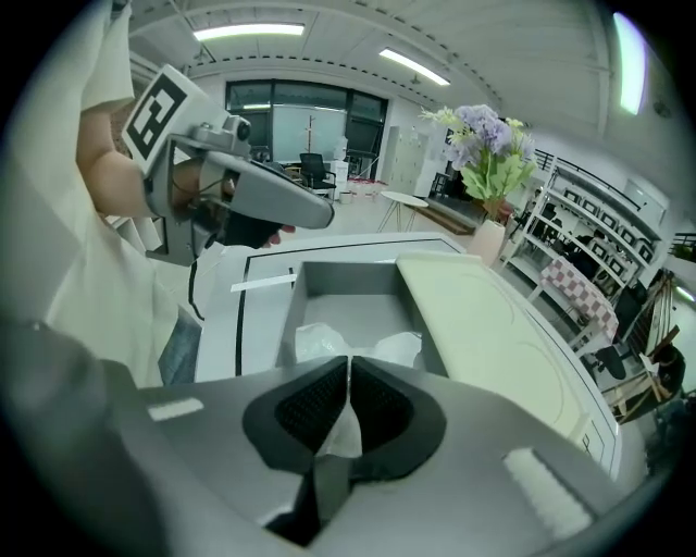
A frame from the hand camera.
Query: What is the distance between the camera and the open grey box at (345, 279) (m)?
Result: Around 0.22 m
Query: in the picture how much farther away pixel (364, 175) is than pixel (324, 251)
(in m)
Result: Around 3.54 m
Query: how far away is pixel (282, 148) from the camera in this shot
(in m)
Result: Around 2.58 m
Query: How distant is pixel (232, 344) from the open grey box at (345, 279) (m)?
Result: Around 0.16 m
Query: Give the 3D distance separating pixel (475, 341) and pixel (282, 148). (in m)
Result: Around 3.84 m
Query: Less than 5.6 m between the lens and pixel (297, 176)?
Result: Yes
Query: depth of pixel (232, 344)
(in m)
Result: Around 0.15 m
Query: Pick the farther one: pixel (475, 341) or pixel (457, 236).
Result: Pixel (457, 236)
